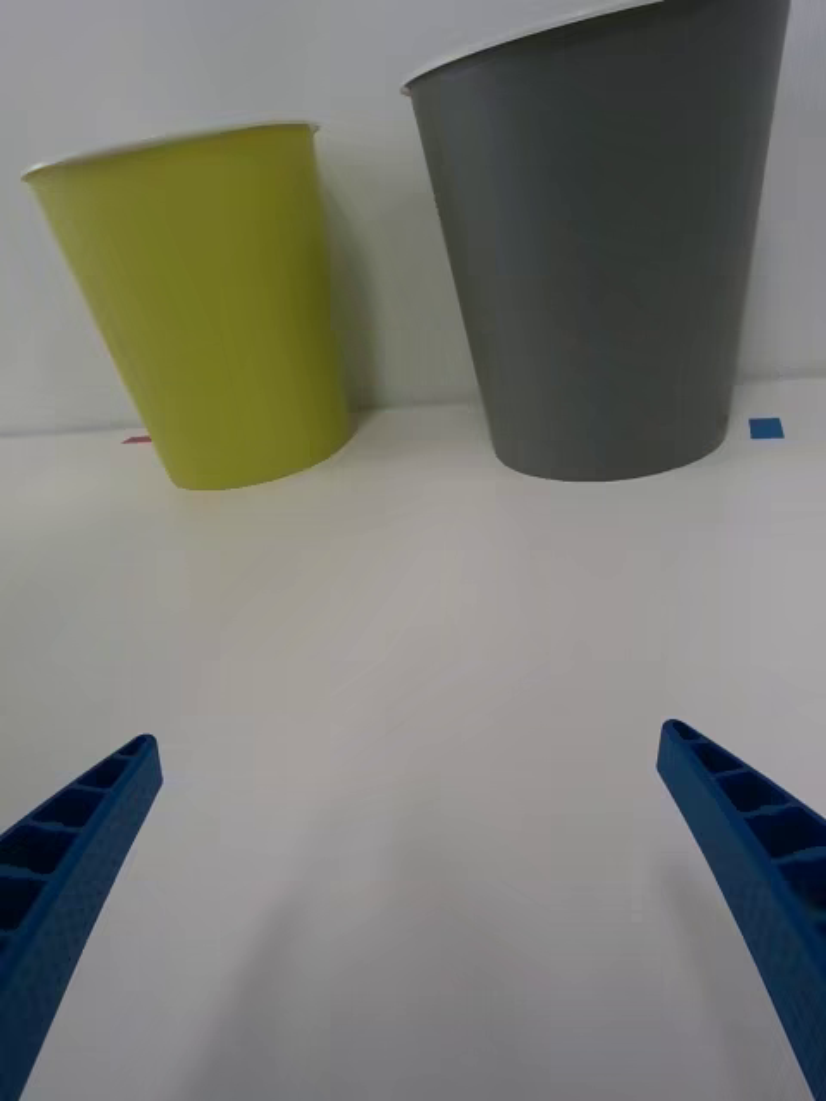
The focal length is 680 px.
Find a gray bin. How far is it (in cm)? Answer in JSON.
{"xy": [601, 224], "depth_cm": 33.7}
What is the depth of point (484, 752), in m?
0.238
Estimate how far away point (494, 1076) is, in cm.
15.1
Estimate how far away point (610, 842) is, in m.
0.198
